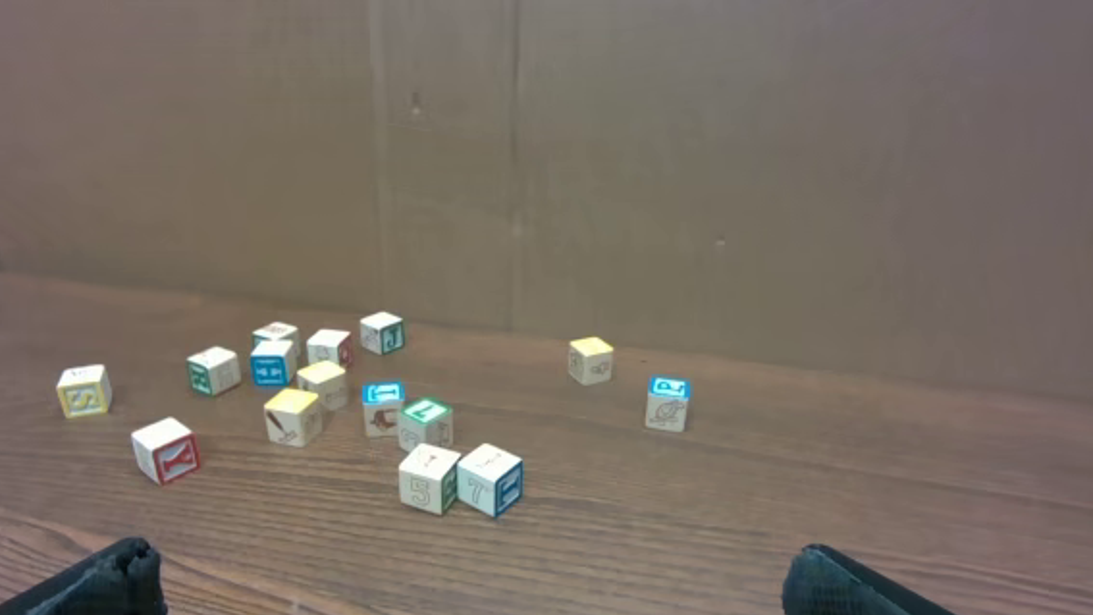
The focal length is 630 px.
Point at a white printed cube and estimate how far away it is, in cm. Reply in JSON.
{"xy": [426, 469], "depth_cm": 39.2}
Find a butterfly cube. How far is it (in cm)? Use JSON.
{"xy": [166, 442], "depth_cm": 41.6}
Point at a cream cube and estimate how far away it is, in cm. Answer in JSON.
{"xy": [293, 407], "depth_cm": 45.7}
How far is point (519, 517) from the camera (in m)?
0.394
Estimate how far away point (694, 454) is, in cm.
45.7
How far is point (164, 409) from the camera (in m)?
0.515
